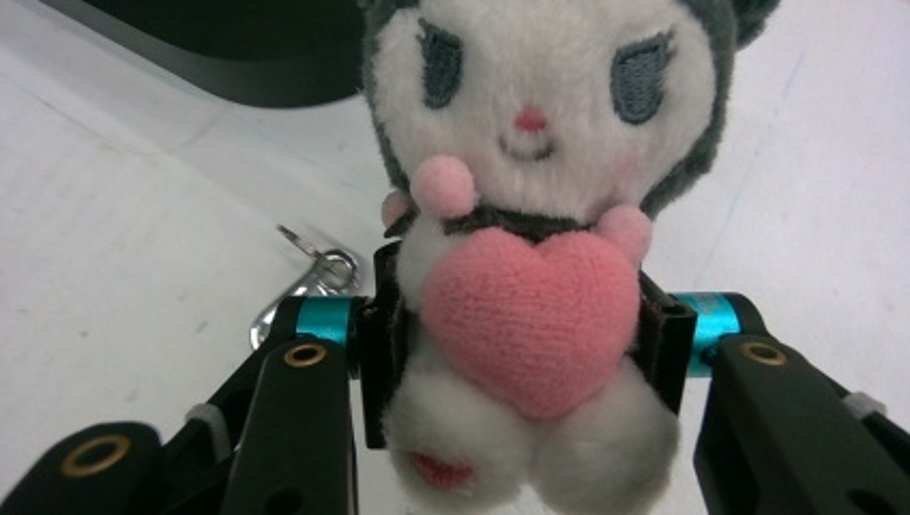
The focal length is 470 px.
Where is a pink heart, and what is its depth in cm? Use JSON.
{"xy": [529, 314], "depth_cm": 6.4}
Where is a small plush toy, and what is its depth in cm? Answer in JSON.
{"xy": [548, 101], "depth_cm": 6.4}
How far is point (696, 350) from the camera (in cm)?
8.0
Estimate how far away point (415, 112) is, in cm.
7.1
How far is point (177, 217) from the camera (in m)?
0.187
